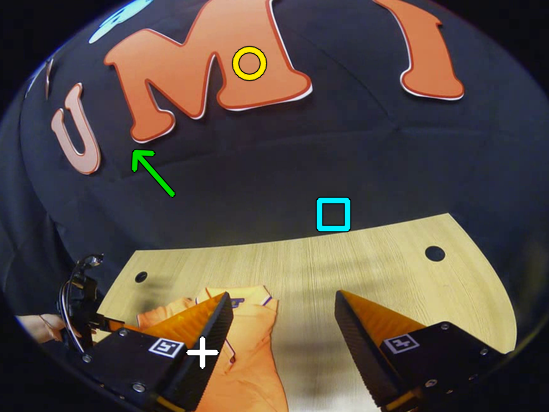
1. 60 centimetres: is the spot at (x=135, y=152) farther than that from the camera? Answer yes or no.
No.
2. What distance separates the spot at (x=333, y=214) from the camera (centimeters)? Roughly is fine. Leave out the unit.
45
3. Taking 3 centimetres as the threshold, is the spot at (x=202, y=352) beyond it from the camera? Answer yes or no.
Yes.
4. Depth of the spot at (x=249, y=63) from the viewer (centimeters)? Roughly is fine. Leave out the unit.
23
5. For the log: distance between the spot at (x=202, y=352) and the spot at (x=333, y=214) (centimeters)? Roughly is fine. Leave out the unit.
43
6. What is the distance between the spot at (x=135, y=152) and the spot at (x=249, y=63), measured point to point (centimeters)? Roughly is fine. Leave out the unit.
32
